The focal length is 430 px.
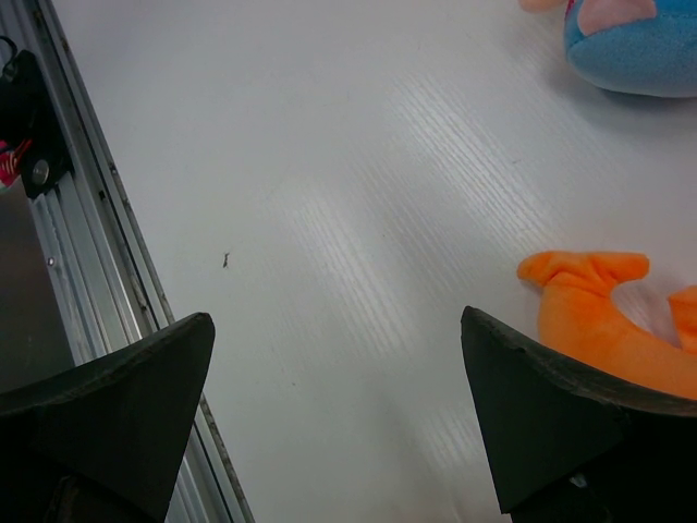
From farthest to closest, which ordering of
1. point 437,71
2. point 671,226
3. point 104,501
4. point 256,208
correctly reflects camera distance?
point 256,208 > point 437,71 > point 671,226 > point 104,501

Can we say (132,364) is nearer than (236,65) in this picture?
Yes

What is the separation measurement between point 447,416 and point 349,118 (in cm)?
21.5

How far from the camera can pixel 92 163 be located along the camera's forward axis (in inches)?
17.80

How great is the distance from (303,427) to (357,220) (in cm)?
14.8

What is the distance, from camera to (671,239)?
22.0 centimetres

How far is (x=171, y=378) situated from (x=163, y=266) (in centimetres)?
29.2

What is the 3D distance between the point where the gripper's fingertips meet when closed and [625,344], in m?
0.132

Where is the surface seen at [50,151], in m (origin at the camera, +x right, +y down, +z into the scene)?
(-0.331, -0.124, 0.469)

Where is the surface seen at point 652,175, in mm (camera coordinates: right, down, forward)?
(161, -47, 227)

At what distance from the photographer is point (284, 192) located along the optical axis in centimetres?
33.2

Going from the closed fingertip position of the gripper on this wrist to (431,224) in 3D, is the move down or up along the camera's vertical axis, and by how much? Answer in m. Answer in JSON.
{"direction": "up", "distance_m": 0.045}

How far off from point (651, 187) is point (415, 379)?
0.170 metres

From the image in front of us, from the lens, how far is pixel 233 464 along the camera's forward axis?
1.037ft

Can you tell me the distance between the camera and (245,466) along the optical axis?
1.023ft

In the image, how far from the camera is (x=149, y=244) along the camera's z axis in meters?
0.392

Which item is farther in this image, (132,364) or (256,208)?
(256,208)

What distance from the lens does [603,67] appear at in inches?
8.01

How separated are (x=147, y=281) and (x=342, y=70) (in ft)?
0.817

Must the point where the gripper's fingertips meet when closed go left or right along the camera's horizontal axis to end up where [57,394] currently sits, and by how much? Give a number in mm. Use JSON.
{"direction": "left", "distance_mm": 49}

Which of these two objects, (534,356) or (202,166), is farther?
(202,166)

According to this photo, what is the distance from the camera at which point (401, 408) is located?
269 mm

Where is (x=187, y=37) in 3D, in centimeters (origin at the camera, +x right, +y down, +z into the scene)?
(-15.6, -21.7, 40.8)

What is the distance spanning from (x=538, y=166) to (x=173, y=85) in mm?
339

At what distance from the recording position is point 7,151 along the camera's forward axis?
493mm

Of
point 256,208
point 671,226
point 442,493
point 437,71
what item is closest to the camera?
point 671,226

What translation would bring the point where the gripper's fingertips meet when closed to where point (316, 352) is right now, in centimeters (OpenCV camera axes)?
(-1.9, 4.2, 15.2)
